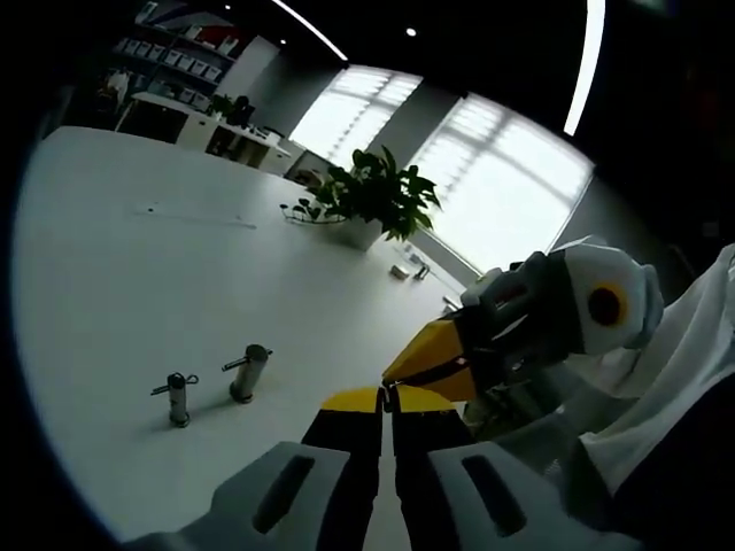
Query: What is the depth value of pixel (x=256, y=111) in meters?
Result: 3.84 metres
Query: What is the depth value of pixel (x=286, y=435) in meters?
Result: 0.18 metres
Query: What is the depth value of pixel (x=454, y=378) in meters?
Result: 0.13 metres
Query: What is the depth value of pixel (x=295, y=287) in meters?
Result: 0.41 metres
